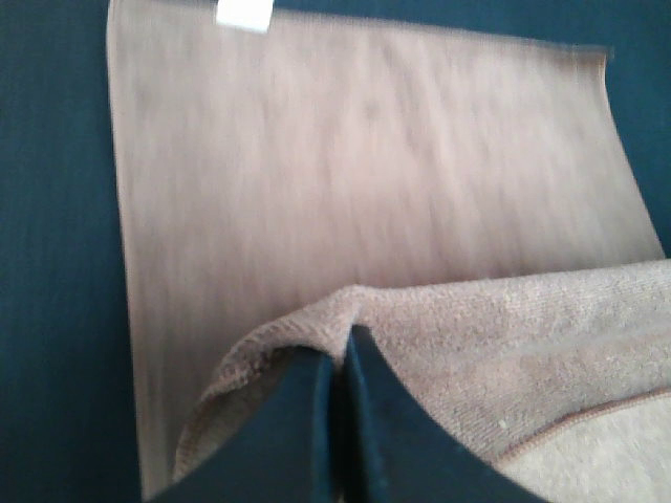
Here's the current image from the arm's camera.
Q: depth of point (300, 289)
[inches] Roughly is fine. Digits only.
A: 9
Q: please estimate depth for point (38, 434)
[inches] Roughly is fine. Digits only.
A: 7
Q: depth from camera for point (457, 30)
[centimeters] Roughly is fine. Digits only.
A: 34
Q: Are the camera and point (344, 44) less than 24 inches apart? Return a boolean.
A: True
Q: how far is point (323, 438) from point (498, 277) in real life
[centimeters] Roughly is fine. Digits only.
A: 22
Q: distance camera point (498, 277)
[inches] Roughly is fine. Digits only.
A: 11
